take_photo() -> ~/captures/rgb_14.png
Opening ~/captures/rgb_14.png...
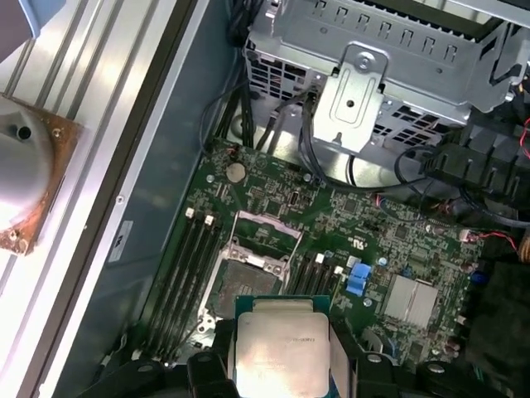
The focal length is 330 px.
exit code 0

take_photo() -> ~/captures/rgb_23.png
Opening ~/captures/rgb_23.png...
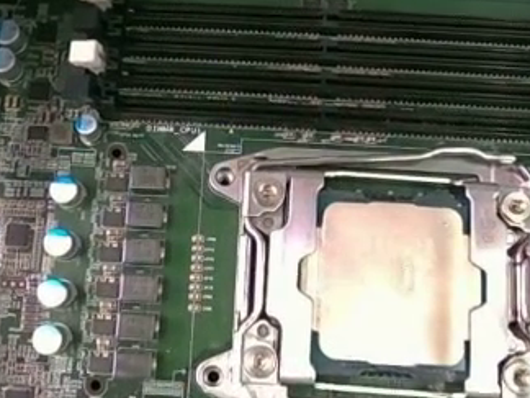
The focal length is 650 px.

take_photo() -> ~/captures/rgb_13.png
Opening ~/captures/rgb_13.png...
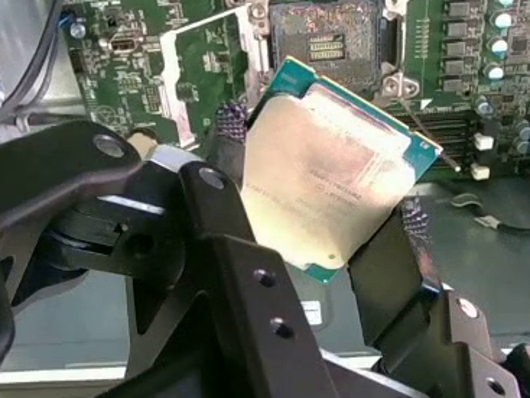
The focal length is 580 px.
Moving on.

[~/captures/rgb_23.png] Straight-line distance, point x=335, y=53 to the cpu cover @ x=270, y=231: 5.7 centimeters.
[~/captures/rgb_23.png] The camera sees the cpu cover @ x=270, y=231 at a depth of 18.2 centimeters.
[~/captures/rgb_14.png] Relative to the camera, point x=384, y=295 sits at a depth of 33.1 centimeters.
